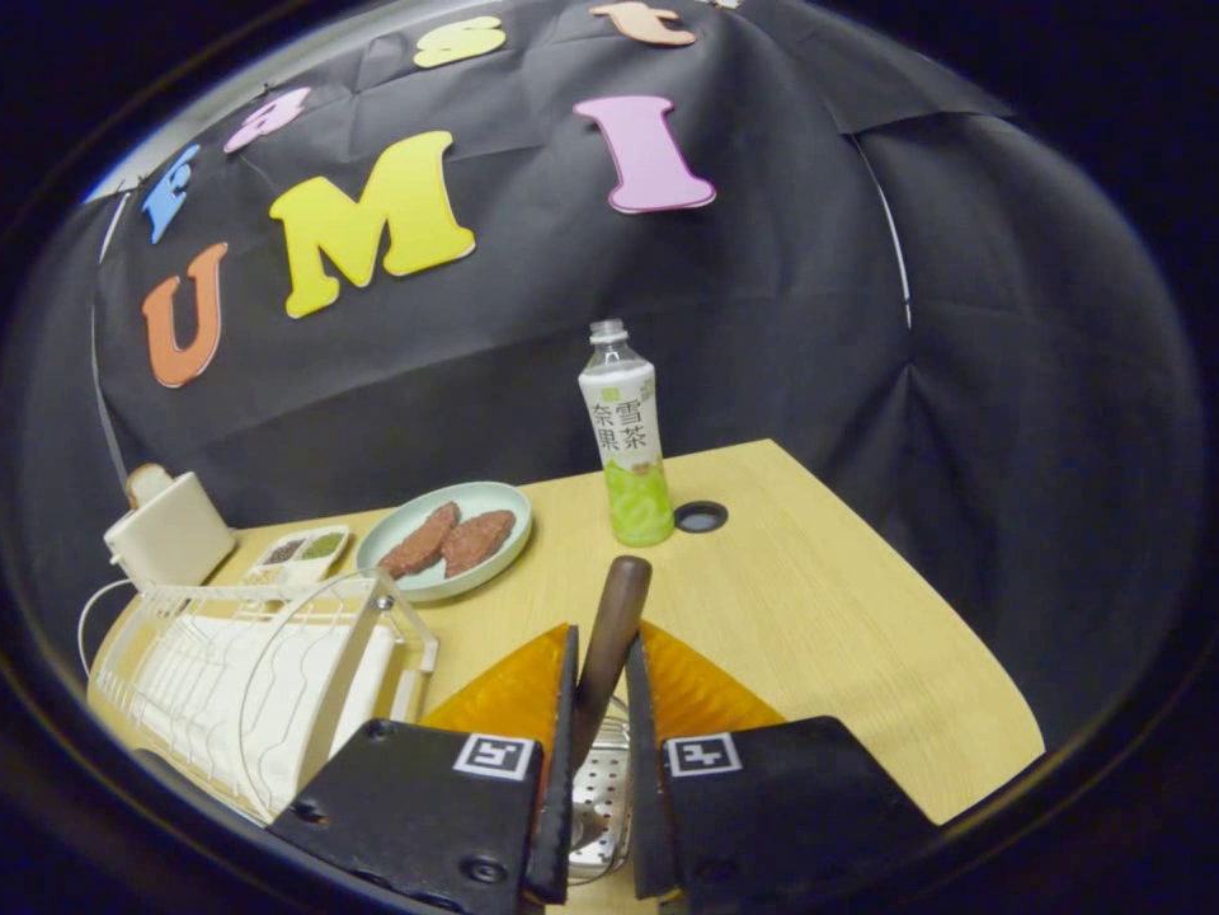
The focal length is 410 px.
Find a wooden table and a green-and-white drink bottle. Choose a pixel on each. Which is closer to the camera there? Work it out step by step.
Wooden table: pixel (834, 610), depth ≈ 23.5 cm
Green-and-white drink bottle: pixel (629, 445), depth ≈ 31.4 cm
Comparison: 23.5 < 31.4
Closer: wooden table
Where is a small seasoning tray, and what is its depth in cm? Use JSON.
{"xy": [299, 552], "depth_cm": 42.5}
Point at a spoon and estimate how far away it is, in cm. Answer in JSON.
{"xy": [621, 597], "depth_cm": 12.2}
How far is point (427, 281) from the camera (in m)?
0.504
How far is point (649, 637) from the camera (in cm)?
13.2
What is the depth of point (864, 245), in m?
0.498
